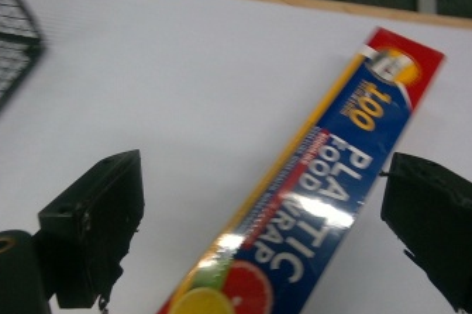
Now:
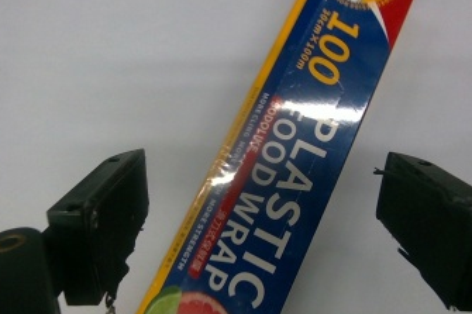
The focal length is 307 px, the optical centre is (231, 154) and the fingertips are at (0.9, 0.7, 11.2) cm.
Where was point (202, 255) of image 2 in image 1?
[253, 232]
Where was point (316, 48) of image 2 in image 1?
[357, 103]
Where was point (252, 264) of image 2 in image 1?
[294, 247]
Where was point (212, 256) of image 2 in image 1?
[260, 235]
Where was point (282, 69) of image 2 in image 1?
[330, 113]
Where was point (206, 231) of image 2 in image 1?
[259, 215]
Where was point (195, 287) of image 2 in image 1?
[243, 257]
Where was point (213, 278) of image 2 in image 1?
[260, 252]
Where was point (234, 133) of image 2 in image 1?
[288, 149]
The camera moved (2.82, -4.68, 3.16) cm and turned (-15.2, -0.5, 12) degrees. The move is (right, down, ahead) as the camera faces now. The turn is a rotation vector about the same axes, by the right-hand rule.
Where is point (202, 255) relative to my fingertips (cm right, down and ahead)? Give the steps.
In image 1: (253, 232)
Lens distortion: small
Corrected for the turn = (253, 232) rotated by (15.2, 0.5, -12) degrees = (262, 143)
Parallax in y = 143 − 255 = -112 px
Pixels from centre = 143 − 154 = -11 px
Depth = (focal length × move down − pixels from centre × move ahead) / parallax = (307 × (-4.68) − (-11) × 3.16) / (-112) = (-1436.76 − (-34.76)) / (-112) = -1402 / (-112) = 12.5 cm
Right of the camera = (x − centre x) × depth / focal length = (202 − 231) × 12.5 / 307 = -1.2 cm
Down from the camera = (y − centre y) × depth / focal length = (255 − 154) × 12.5 / 307 = 4.1 cm
Offset = (right, down, depth) − fingertips = (-1.2, 4.1, 12.5) − (0.9, 0.7, 11.2) = (-2.1, 3.4, 1.3) cm
Is that point where the fingertips would close? no
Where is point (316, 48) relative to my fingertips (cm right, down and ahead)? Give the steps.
In image 1: (357, 103)
Lens distortion: small
Corrected for the turn = (357, 103) rotated by (15.2, 0.5, -12) degrees = (349, -16)
Parallax in y = -16 − 48 = -64 px
Pixels from centre = -16 − 154 = -170 px
Depth = (focal length × move down − pixels from centre × move ahead) / parallax = (307 × (-4.68) − (-170) × 3.16) / (-64) = (-1436.76 − (-537.2)) / (-64) = -899.56 / (-64) = 14.1 cm
Right of the camera = (x − centre x) × depth / focal length = (316 − 231) × 14.1 / 307 = 3.9 cm
Down from the camera = (y − centre y) × depth / focal length = (48 − 154) × 14.1 / 307 = -4.9 cm
Offset = (right, down, depth) − fingertips = (3.9, -4.9, 14.1) − (0.9, 0.7, 11.2) = (3.0, -5.6, 2.9) cm
Is that point where the fingertips would close? no
